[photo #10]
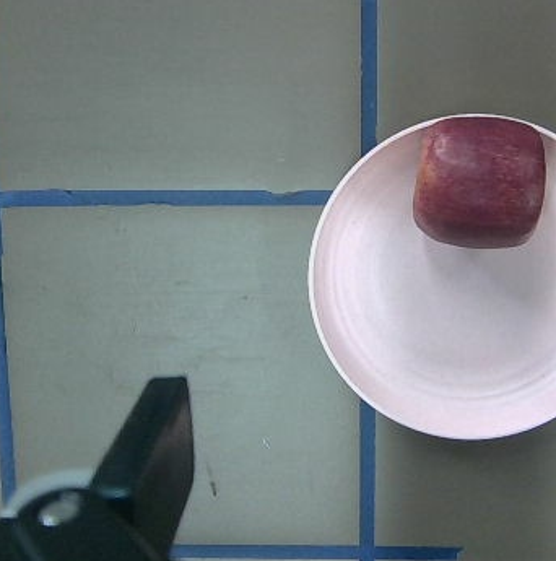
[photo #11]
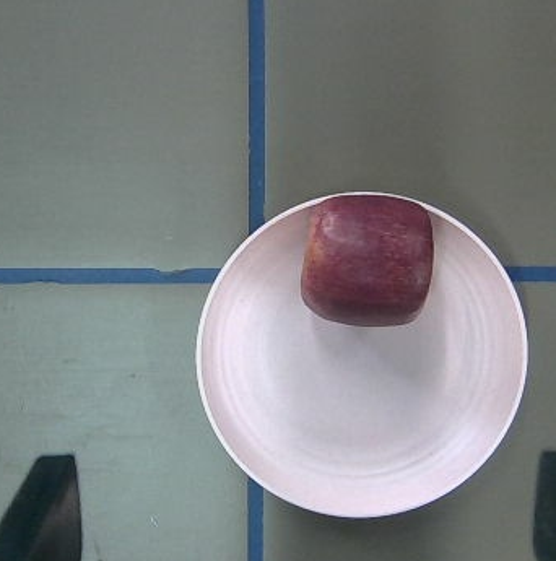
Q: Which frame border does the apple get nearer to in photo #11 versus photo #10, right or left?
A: Left
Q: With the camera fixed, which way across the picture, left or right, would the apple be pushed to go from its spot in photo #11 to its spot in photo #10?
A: Right
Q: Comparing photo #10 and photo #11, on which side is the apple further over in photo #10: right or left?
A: Right
